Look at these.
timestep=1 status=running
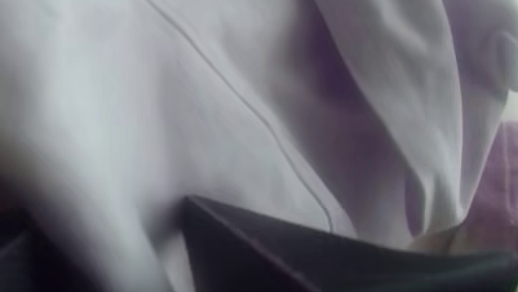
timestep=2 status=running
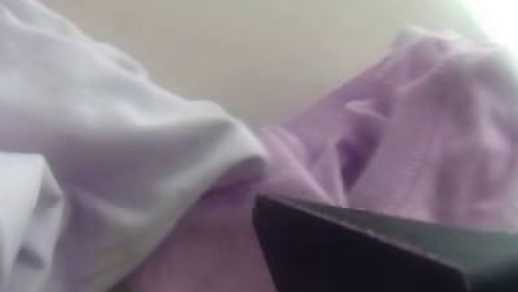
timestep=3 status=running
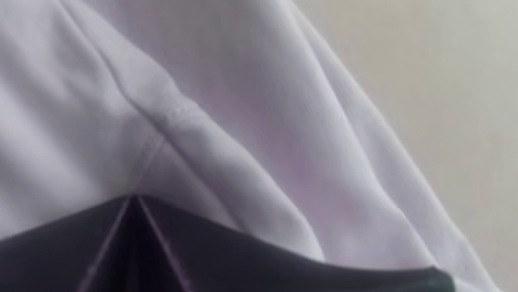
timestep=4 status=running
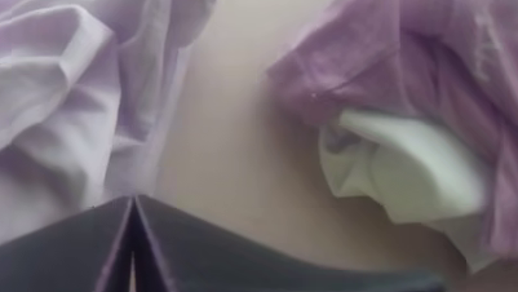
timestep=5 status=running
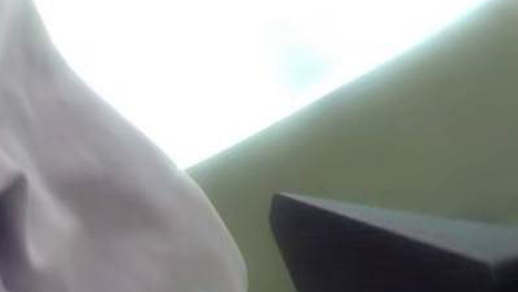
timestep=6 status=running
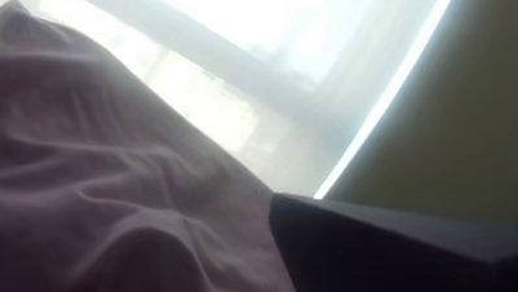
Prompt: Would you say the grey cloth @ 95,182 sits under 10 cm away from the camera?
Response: nope

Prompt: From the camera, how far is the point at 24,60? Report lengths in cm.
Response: 22.7 cm

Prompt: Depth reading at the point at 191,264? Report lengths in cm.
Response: 19.4 cm

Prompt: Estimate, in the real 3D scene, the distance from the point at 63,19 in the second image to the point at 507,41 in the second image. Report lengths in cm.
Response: 35.0 cm

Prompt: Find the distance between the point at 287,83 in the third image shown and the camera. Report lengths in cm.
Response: 11.8 cm

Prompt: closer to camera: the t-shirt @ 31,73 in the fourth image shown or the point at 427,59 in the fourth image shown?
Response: the t-shirt @ 31,73 in the fourth image shown

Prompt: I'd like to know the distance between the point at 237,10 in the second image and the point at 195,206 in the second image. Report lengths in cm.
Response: 13.1 cm

